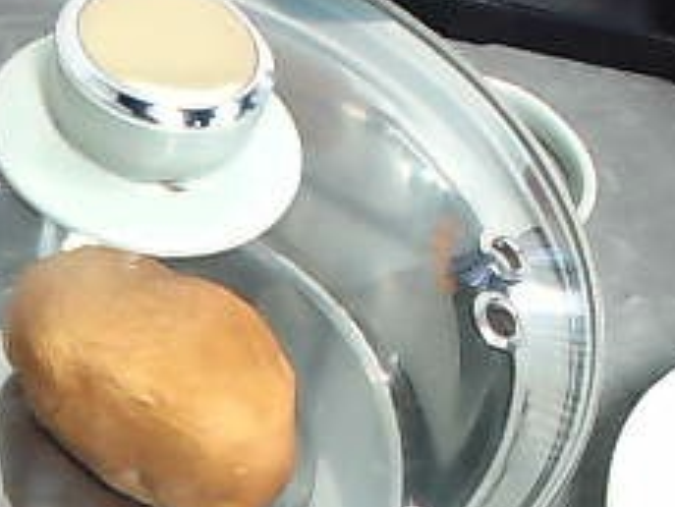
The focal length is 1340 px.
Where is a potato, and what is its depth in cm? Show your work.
Location: (151, 372)
Opposite edges: (9, 316), (296, 446)
Size in pixels = sqrt((296 - 9)**2 + (446 - 316)**2) = 315 px
Physical size ~ 8.4 cm
Distance from the camera = focal length * physical size / size in pixels = 1340 * 8.4 / 315 = 35.7 cm
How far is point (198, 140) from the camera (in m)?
0.28
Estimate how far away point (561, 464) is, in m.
0.32
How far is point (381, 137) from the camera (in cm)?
40.6
